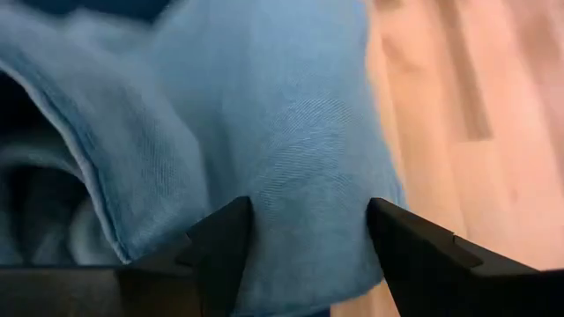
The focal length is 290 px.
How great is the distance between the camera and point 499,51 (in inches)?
11.93

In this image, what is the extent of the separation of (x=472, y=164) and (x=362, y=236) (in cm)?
22.7

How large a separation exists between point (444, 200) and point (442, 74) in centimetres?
13.4

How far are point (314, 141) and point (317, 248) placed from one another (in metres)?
0.040

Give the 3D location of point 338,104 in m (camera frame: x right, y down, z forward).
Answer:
(0.022, -0.024, 0.119)

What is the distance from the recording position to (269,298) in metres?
0.098

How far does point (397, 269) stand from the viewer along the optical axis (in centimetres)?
8.3

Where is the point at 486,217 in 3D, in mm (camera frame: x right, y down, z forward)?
(182, 50, 255)

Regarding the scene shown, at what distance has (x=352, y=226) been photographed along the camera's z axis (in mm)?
101

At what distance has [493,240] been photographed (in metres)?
0.250

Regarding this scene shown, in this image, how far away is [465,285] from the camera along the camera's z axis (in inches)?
2.23

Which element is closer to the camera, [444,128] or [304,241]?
[304,241]

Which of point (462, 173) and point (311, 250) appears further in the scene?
point (462, 173)

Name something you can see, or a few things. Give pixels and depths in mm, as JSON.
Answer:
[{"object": "pale blue trousers", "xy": [282, 140], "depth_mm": 113}]

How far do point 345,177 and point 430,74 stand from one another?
25.1 centimetres

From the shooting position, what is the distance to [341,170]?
10.7 centimetres

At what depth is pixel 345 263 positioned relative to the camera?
0.098 meters

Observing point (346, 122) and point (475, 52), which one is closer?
point (346, 122)
